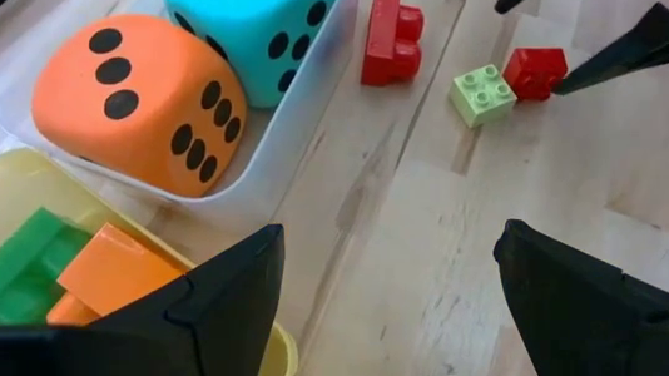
Should the end effector go left or right so it's aligned with the larger red block at x=392, y=55?
Answer:
Right
If the jaws kept going straight ahead, would they pass within 30 millimeters of the green block at x=481, y=94? (Y/N)
Answer:
N
My fingers vs the orange die at x=139, y=103: how far apart, left to right in millimetres?
Answer:
Left 112 millimeters
Report the horizontal and vertical correction that brings the gripper in line with the small red block at x=534, y=74. Use millimetres.
Answer:
Right 108 millimeters; up 23 millimeters
